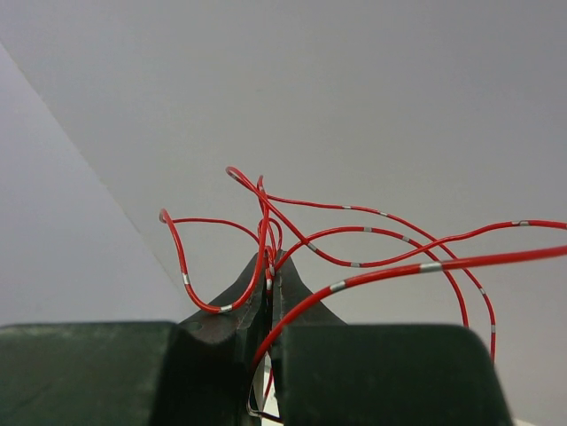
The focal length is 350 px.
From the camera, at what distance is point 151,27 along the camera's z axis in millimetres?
330

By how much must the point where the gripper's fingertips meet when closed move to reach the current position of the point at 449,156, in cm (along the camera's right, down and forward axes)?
(11.5, -5.8, 8.3)

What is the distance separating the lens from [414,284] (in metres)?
0.32

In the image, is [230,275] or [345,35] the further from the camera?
[230,275]

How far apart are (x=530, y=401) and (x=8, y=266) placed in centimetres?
66.5

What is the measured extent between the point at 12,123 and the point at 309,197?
0.49 m

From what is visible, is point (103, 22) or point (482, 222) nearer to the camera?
point (482, 222)

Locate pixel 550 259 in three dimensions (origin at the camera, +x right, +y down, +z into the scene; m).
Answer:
(0.177, 0.029, 0.230)

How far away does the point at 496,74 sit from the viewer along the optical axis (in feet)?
0.63

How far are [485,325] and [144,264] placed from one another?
0.56m

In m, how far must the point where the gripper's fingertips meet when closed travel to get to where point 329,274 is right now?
0.24

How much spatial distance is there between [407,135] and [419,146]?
0.038 ft

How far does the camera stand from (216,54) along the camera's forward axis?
0.991ft

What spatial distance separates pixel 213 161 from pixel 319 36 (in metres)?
0.19

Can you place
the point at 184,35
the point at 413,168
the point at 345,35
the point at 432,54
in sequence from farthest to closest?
1. the point at 184,35
2. the point at 413,168
3. the point at 345,35
4. the point at 432,54

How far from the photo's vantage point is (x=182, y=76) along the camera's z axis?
1.125 ft

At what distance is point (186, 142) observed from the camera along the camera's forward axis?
40.2cm

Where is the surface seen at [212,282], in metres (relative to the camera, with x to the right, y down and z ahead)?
(-0.121, 0.111, 0.580)

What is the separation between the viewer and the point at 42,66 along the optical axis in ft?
1.65

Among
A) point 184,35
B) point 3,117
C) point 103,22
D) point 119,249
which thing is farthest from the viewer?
point 119,249

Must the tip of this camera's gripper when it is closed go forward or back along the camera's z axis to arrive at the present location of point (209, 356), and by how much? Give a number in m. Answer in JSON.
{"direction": "back", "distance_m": 0.104}

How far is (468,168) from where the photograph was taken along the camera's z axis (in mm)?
229

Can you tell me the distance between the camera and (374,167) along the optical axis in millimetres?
272

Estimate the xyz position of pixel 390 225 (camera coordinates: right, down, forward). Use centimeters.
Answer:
(8.9, 0.9, 29.5)

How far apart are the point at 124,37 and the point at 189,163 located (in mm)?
147

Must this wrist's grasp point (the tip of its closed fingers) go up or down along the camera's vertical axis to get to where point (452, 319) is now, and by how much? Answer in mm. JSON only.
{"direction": "down", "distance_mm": 74}

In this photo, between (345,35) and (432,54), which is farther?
(345,35)
